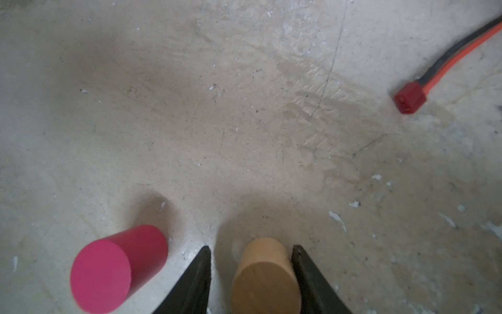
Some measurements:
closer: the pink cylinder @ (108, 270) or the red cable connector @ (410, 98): The pink cylinder.
